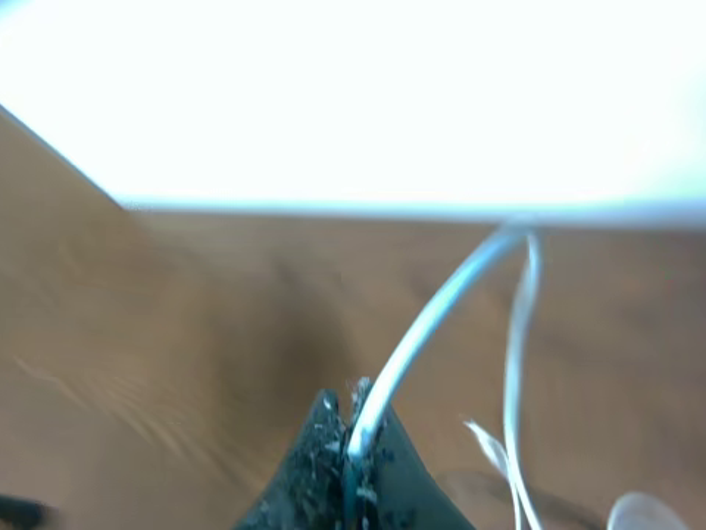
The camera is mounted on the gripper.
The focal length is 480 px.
Which has the larger depth value, the spot at pixel column 265, row 436 or the spot at pixel column 502, row 30? the spot at pixel column 265, row 436
What distance separates the spot at pixel column 0, row 52 from the camera? I need it in inches. roughly 25 inches
Could you figure out which of the spot at pixel column 22, row 333 and the spot at pixel column 305, row 327 is farther away? the spot at pixel column 22, row 333
